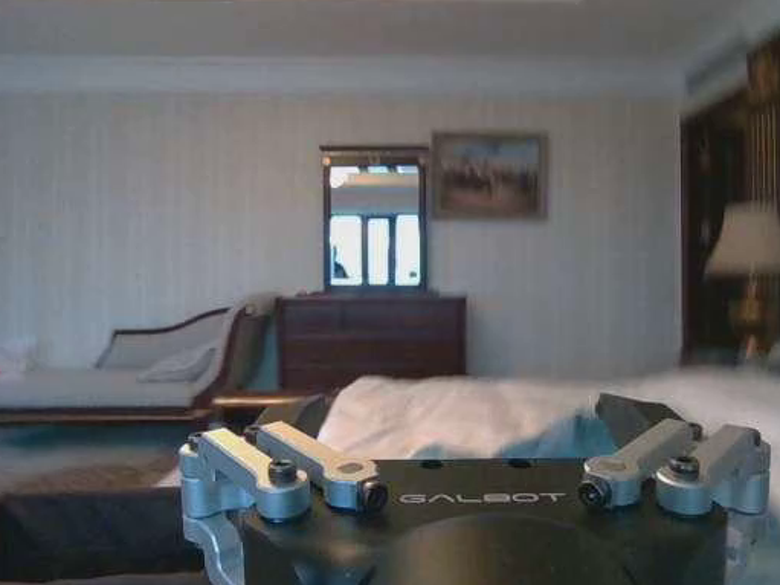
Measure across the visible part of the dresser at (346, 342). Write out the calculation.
Real span: about 113.7 cm
Opposite edges: (278, 342), (464, 342)
Span in pixels = 464 - 278 = 186 px
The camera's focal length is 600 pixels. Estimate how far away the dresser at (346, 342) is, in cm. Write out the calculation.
Distance from the camera = focal length * real span / span in pixels = 600 * 113.7 / 186 = 366.8 cm
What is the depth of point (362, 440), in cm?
144.0
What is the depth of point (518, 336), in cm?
420.2
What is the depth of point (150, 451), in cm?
343.7
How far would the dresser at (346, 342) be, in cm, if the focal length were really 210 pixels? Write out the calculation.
Distance from the camera = focal length * real span / span in pixels = 210 * 113.7 / 186 = 128.4 cm
